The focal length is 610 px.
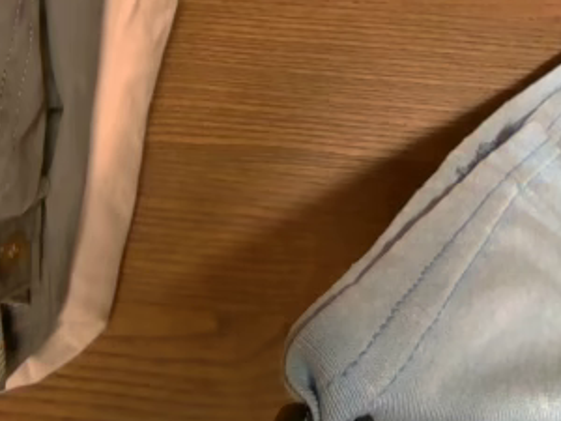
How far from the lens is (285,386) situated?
0.315 meters

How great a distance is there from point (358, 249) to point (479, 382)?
0.090 metres

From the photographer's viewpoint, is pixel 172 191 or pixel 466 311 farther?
pixel 172 191

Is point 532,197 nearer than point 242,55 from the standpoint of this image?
Yes

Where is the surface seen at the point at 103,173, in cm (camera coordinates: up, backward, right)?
(1.7, -28.5, -8.0)

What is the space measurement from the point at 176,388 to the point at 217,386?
2.1 centimetres

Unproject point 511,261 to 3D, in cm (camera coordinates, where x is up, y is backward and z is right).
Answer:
(-2.5, -29.6, 11.6)

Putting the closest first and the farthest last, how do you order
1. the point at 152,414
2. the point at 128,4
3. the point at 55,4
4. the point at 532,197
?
the point at 55,4 < the point at 128,4 < the point at 532,197 < the point at 152,414

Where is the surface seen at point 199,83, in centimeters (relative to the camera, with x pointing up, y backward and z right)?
(6.8, -33.0, -4.2)

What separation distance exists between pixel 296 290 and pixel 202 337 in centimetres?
5.4

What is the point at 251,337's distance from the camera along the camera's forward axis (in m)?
0.319

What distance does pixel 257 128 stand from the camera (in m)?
0.326

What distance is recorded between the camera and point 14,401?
1.066 ft

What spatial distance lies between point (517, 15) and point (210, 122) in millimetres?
175

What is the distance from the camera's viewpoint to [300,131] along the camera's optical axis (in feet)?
1.064

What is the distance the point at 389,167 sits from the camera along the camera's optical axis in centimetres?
32.0

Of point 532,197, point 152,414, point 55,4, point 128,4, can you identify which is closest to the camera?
point 55,4

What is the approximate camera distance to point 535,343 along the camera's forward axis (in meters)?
0.290

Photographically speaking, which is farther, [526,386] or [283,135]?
[283,135]

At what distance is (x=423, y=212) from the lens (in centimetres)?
30.4

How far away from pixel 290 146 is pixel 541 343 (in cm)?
16.2

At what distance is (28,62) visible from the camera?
0.233 metres

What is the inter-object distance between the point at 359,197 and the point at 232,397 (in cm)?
12.4
